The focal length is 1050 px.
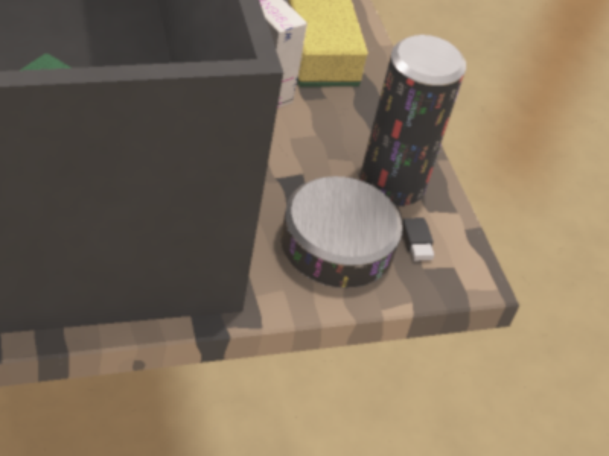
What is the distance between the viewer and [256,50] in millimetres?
586

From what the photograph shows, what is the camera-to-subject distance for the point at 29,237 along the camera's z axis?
2.074 feet

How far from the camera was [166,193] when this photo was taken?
0.630 meters

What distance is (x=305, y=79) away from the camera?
2.954ft

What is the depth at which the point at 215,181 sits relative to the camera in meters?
0.632

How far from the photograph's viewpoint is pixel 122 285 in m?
0.687

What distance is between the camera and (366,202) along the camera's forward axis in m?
0.778

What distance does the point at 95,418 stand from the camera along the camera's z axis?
1518 mm

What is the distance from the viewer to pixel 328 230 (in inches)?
29.73
